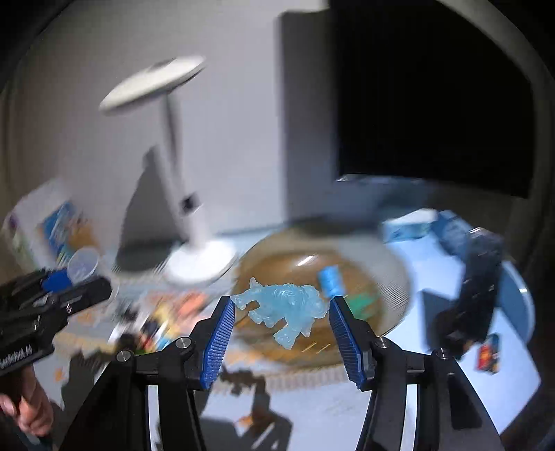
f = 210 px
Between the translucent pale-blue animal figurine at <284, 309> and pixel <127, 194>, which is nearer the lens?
the translucent pale-blue animal figurine at <284, 309>
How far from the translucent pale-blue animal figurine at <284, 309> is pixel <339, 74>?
roughly 36.9 centimeters
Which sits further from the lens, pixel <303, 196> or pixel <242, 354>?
pixel <303, 196>
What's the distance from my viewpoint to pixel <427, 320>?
roughly 27.7 centimeters
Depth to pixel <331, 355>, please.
roughly 25.8 centimeters
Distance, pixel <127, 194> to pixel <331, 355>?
roughly 57.9 centimeters
